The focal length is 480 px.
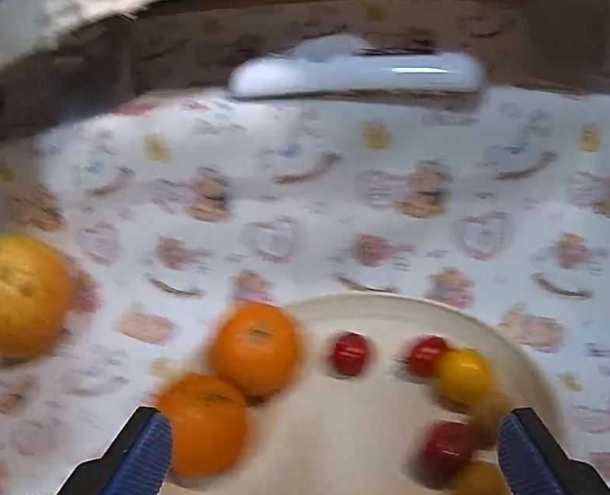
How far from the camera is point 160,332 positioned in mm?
320

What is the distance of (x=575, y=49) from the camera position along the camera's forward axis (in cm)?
25.1

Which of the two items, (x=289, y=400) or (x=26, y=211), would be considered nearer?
(x=289, y=400)

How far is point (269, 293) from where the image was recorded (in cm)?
32.1

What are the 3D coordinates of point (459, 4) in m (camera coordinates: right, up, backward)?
(0.120, 0.197, -0.335)

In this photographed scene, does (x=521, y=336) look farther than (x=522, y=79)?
Yes

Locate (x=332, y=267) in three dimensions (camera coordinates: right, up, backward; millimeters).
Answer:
(18, -13, -309)

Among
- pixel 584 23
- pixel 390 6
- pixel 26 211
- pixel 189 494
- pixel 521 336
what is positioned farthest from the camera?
pixel 390 6

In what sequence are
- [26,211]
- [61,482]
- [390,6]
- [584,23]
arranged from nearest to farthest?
[61,482], [584,23], [26,211], [390,6]

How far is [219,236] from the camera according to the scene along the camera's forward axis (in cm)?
31.0

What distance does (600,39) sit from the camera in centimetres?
23.4

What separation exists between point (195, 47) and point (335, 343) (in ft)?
0.871

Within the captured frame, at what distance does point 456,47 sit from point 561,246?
0.551ft

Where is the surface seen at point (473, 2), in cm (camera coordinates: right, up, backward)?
(13.1, 19.9, -33.2)

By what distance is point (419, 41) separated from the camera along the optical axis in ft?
1.098

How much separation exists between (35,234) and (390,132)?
26.9 centimetres

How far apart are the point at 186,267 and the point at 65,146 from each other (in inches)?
4.70

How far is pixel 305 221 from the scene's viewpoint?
29.7 centimetres

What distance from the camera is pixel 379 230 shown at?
0.294m

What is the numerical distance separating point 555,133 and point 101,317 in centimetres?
33.3

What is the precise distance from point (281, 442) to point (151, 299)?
159mm

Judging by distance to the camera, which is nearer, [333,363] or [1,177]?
[333,363]

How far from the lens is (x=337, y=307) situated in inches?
11.39
